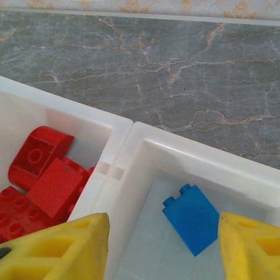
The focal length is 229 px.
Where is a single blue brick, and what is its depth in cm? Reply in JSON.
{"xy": [191, 217], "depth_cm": 16.1}
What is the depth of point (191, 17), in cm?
29.1
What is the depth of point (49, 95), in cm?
16.0
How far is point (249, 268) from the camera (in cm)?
6.3
